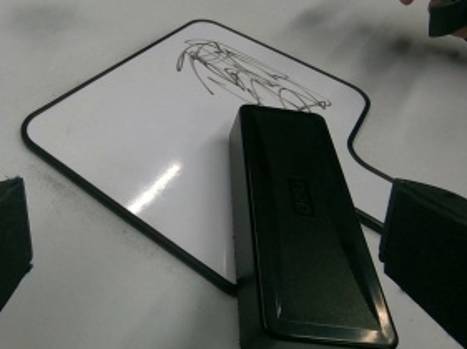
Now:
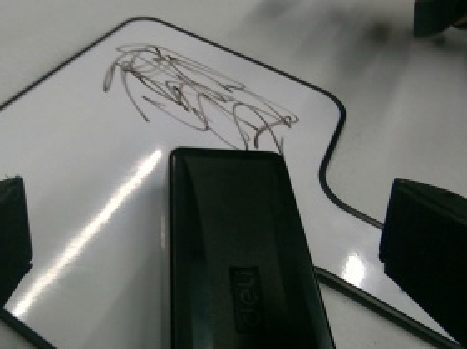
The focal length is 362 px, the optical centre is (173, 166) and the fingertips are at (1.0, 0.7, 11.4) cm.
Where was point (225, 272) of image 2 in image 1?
[285, 181]
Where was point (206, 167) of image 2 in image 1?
[268, 118]
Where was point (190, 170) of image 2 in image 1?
[256, 119]
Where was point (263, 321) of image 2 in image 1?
[312, 211]
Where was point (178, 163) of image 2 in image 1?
[246, 114]
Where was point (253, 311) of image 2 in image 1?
[304, 204]
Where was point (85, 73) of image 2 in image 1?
[161, 57]
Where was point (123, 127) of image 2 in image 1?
[194, 97]
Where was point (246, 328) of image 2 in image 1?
[301, 213]
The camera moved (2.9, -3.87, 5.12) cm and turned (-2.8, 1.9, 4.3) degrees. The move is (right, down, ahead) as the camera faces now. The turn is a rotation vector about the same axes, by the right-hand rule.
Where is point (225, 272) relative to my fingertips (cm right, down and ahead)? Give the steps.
In image 1: (285, 181)
Lens distortion: small
Corrected for the turn = (285, 181) rotated by (2.8, -1.9, -4.3) degrees = (272, 155)
Parallax in y = 155 - 272 = -117 px
Pixels from centre = 155 - 166 = -11 px
Depth = (focal length × move down - pixels from centre × move ahead) / parallax = (362 × (-3.87) - (-11) × 5.12) / (-117) = (-1400.94 - (-56.32)) / (-117) = -1344.62 / (-117) = 11.5 cm
Right of the camera = (x - centre x) × depth / focal length = (225 - 173) × 11.5 / 362 = 1.7 cm
Down from the camera = (y - centre y) × depth / focal length = (272 - 166) × 11.5 / 362 = 3.4 cm
From the fingertips = (right, down, depth) - fingertips = (1.7, 3.4, 11.5) - (1.0, 0.7, 11.4) = (0.7, 2.7, 0.1) cm
If I closed now, would that point be between the fingertips? no
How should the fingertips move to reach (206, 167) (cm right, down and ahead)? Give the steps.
In image 1: (268, 118)
Lens distortion: small
Corrected for the turn = (268, 118) rotated by (2.8, -1.9, -4.3) degrees = (251, 94)
Parallax in y = 94 - 167 = -73 px
Pixels from centre = 94 - 166 = -72 px
Depth = (focal length × move down - pixels from centre × move ahead) / parallax = (362 × (-3.87) - (-72) × 5.12) / (-73) = (-1400.94 - (-368.64)) / (-73) = -1032.3 / (-73) = 14.1 cm
Right of the camera = (x - centre x) × depth / focal length = (206 - 173) × 14.1 / 362 = 1.3 cm
Down from the camera = (y - centre y) × depth / focal length = (167 - 166) × 14.1 / 362 = 0.0 cm
From the fingertips = (right, down, depth) - fingertips = (1.3, 0.0, 14.1) - (1.0, 0.7, 11.4) = (0.3, -0.7, 2.7) cm
If I closed now, would that point be between the fingertips? no
